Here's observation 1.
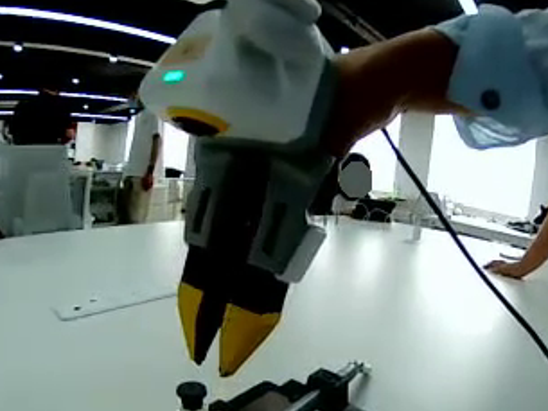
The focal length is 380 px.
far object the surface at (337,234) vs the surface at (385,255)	the surface at (337,234)
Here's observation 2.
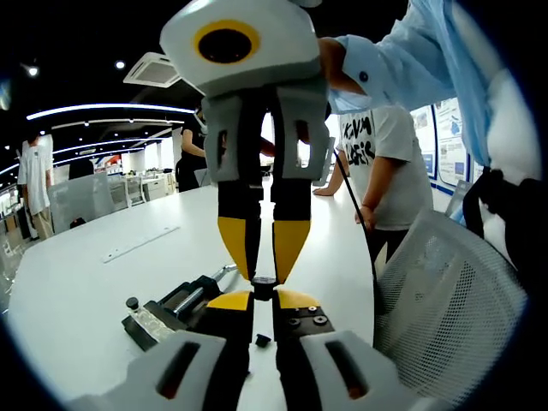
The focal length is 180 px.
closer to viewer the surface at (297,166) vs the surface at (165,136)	the surface at (297,166)
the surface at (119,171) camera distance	489.4 centimeters
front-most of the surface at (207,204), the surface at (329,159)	the surface at (329,159)
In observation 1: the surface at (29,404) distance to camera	23.5 centimeters
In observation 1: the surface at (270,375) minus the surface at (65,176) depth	-69.9 centimeters
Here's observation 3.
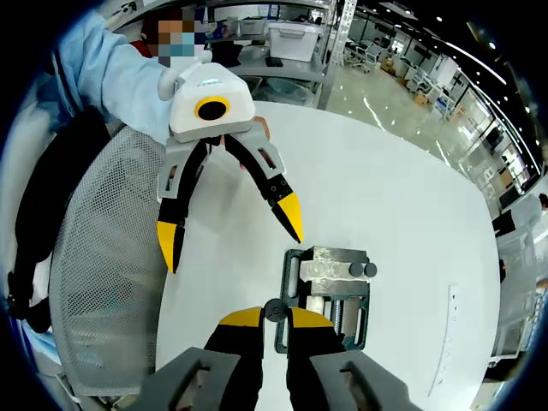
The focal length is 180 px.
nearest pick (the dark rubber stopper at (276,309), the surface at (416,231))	the dark rubber stopper at (276,309)
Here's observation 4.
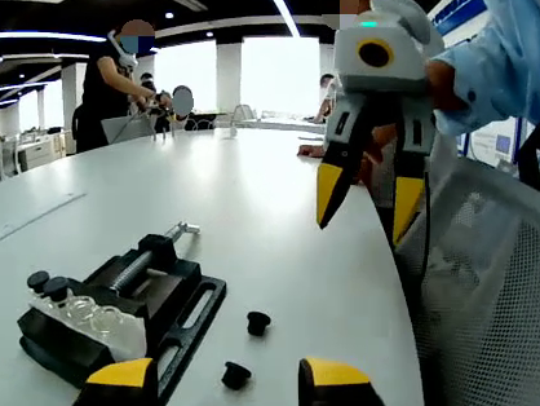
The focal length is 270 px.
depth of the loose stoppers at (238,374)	14.1 centimeters
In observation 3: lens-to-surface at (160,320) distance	19.6 centimeters
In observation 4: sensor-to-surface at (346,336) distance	19.1 centimeters
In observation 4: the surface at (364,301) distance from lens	23.4 centimeters
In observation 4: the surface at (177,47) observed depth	504.5 centimeters
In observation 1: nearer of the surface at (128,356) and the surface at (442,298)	the surface at (128,356)
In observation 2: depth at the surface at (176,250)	40.7 centimeters
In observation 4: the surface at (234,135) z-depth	137.9 centimeters
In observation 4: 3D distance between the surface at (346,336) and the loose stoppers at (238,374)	9.5 centimeters
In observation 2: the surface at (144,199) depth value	272.7 centimeters
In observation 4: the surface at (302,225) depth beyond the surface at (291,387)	24.2 centimeters
